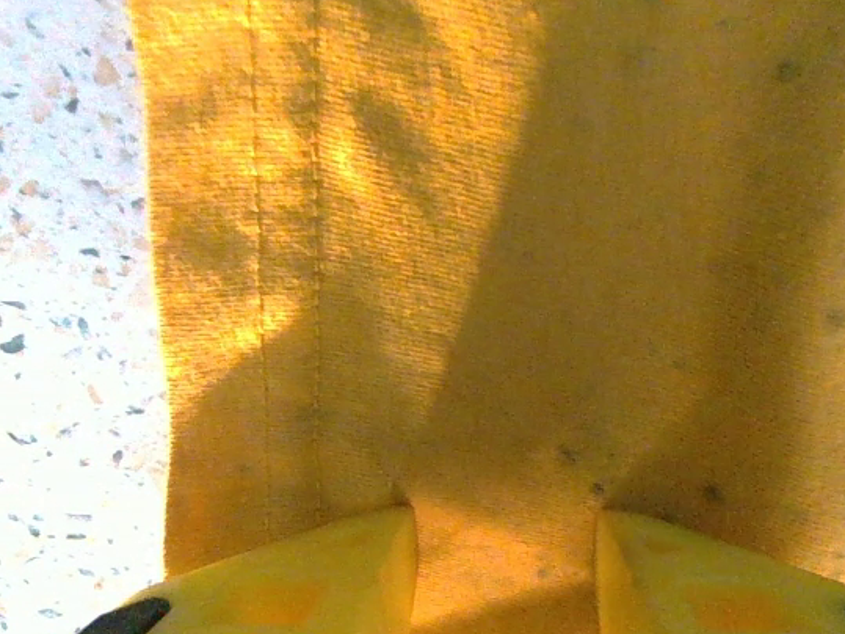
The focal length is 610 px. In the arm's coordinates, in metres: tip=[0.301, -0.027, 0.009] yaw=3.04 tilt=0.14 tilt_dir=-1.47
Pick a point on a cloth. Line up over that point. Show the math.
Cloth: at (543, 233)
Spot straight below the gripper: (503, 537)
Offset right in the picture ≈ 0.005 m
Offset up in the picture ≈ 0.047 m
Picture right, in the arm's axes = (cos(yaw), sin(yaw)) = (cos(3.04), sin(3.04)) = (-0.995, 0.101)
Picture up, in the arm's axes = (-sin(yaw), cos(yaw)) = (-0.101, -0.995)
Move = offset right × picture right + offset up × picture up = 0.005 × (-0.995, 0.101) + 0.047 × (-0.101, -0.995) = (-0.010, -0.046) m
Target = tip + move = (0.301, -0.027) + (-0.010, -0.046) = (0.291, -0.073) m
Length of the move = √((-0.010)² + (-0.046)²) = 0.047 m
Lined up before moving (within 0.02 m)? 0.047 ≥ 0.02, so no
